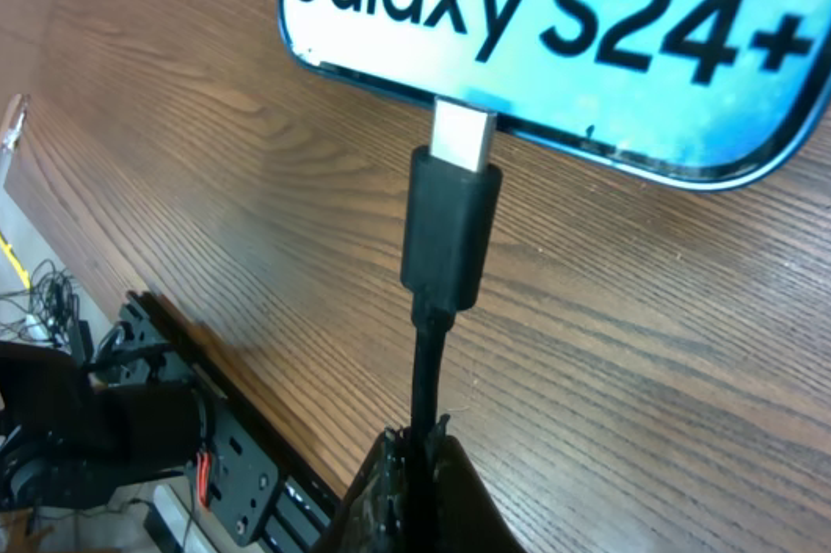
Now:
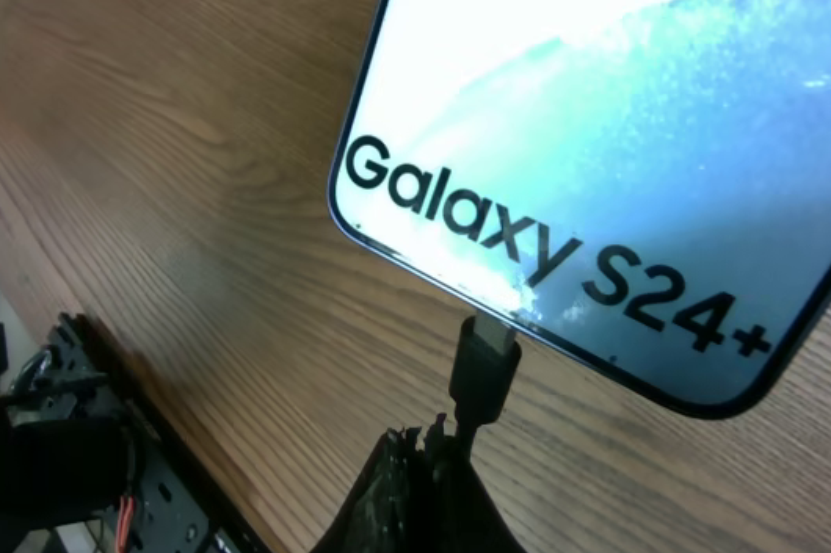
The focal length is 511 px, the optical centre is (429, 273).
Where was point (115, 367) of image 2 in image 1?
[180, 336]
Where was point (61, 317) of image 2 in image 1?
[129, 295]
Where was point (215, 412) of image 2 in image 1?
[275, 370]
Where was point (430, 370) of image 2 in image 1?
[478, 309]
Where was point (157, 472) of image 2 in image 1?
[227, 427]
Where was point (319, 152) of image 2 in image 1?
[348, 105]
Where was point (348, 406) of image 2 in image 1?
[400, 352]
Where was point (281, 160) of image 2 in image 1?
[314, 119]
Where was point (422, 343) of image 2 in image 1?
hidden
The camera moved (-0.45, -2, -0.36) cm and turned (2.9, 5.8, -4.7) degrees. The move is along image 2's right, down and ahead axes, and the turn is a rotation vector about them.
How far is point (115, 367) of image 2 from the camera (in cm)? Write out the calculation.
In image 1: (180, 336)
Lens distortion: small
Corrected for the turn = (180, 336) rotated by (-2.9, -5.8, 4.7) degrees = (105, 343)
Parallax in y = 343 − 367 = -24 px
Pixels from centre = 343 − 273 = 70 px
Depth = (focal length × move down − pixels from centre × move ahead) ÷ parallax = (511 × (-2) − 70 × (-0.36)) ÷ (-24) = (-1022 − (-25.2)) ÷ (-24) = -996.8 ÷ (-24) = 41.5 cm
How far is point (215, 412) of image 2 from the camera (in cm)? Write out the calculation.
In image 1: (275, 370)
Lens distortion: small
Corrected for the turn = (275, 370) rotated by (-2.9, -5.8, 4.7) degrees = (206, 385)
Parallax in y = 385 − 412 = -27 px
Pixels from centre = 385 − 273 = 112 px
Depth = (focal length × move down − pixels from centre × move ahead) ÷ parallax = (511 × (-2) − 112 × (-0.36)) ÷ (-27) = (-1022 − (-40.32)) ÷ (-27) = -981.68 ÷ (-27) = 36.4 cm
